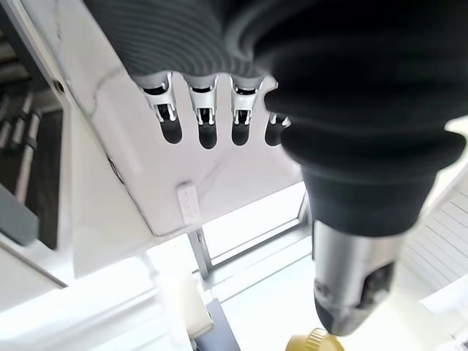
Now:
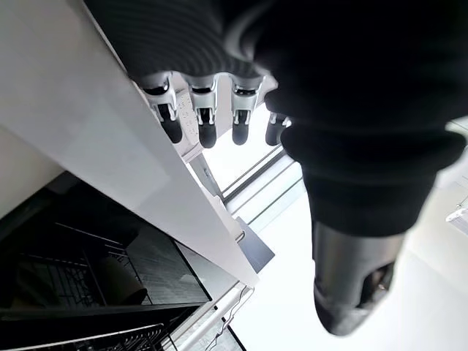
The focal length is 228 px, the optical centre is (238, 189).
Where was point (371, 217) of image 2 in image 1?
on the gripper
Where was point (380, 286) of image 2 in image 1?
on the gripper
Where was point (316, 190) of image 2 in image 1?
on the gripper
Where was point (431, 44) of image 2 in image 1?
on the gripper
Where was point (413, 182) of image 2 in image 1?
on the gripper
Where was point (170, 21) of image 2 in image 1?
on the gripper
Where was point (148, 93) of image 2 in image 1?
on the gripper
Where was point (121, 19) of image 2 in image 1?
on the gripper
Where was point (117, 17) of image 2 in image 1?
on the gripper
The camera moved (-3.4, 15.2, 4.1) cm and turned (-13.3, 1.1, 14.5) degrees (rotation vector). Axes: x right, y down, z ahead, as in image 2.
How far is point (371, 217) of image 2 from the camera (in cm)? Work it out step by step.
Match in image 1: it moves with the camera, so can't triangulate
Depth by eye ≈ 6.1 cm
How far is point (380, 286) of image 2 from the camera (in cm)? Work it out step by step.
Match in image 1: it moves with the camera, so can't triangulate
Depth by eye ≈ 7.8 cm
